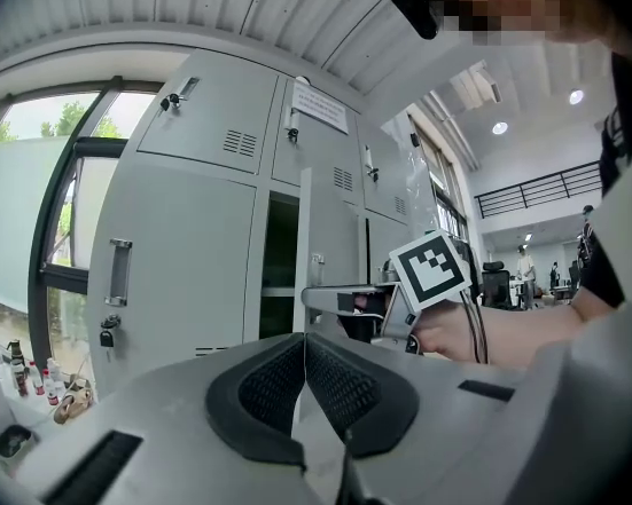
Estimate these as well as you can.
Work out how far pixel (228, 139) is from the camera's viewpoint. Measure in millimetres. It's 307 mm away.
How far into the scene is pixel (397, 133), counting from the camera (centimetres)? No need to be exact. Somewhere near 183 cm.
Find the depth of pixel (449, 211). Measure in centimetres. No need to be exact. 337 cm or so.
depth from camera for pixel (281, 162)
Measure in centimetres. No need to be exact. The depth is 37 cm.
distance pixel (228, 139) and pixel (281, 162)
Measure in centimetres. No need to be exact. Roughly 13 cm.
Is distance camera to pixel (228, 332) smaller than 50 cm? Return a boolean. True
